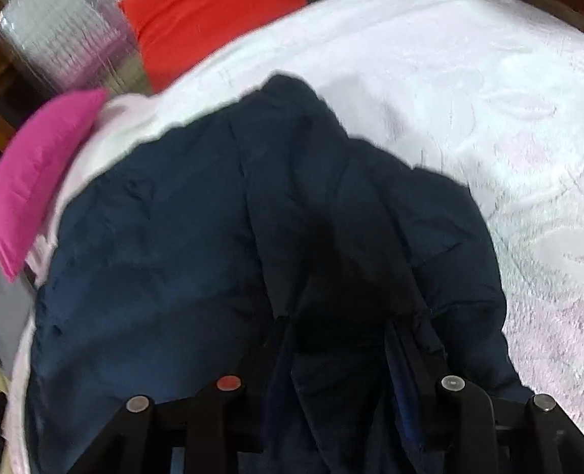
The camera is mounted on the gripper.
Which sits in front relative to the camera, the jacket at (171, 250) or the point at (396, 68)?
the jacket at (171, 250)

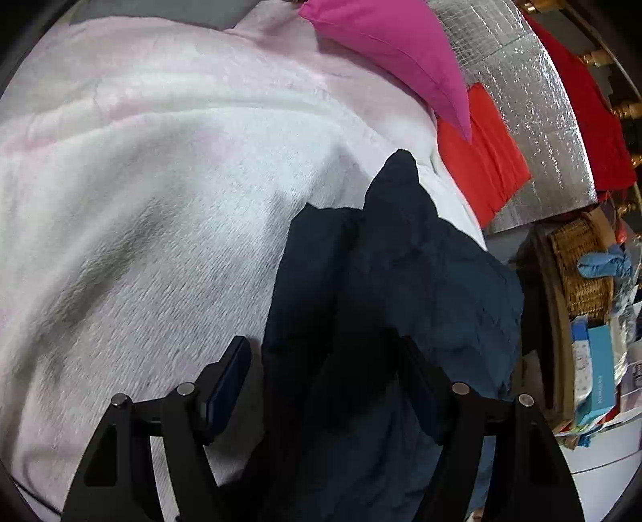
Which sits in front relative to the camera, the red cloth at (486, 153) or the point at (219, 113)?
the point at (219, 113)

